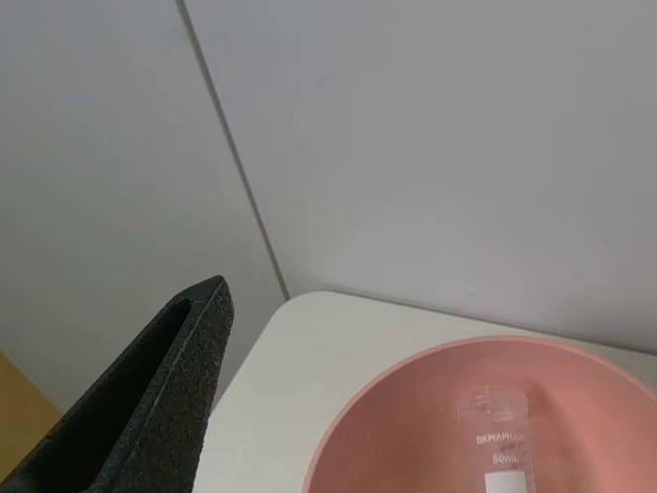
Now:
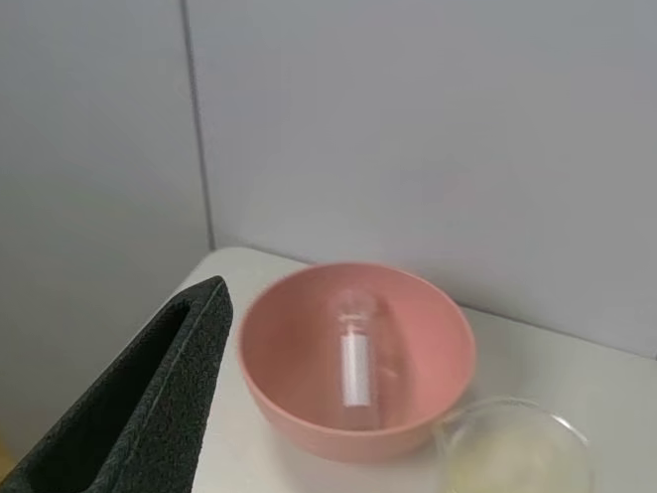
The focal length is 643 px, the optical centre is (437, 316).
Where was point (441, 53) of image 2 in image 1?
out of view
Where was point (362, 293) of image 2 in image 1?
[505, 386]
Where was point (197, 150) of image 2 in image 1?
[237, 171]
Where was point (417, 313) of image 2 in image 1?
[595, 407]
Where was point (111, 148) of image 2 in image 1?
[131, 181]
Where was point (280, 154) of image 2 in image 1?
[350, 163]
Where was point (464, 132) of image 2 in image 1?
out of view
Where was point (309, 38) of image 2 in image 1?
out of view
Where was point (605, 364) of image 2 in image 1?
out of view
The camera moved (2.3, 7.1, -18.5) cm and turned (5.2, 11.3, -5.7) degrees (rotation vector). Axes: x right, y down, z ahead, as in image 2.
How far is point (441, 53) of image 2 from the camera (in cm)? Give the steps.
Same point in image 1: out of view, so can't triangulate
Depth by eye ≈ 41.3 cm
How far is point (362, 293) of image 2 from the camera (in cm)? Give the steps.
Same point in image 1: (505, 386)
Lens distortion: small
With the camera's turn undone = (505, 386) rotated by (-5.2, -11.3, 5.7) degrees = (368, 446)
Shift in y = 446 - 293 = 153 px
Pixels from centre = 446 - 316 = 130 px
Depth = (focal length · move down - pixels from centre · move ahead) / shift = (643 · 7.1 - 130 · (-18.5)) / 153 = (4565.3 - (-2405)) / 153 = 6970.3 / 153 = 45.6 cm
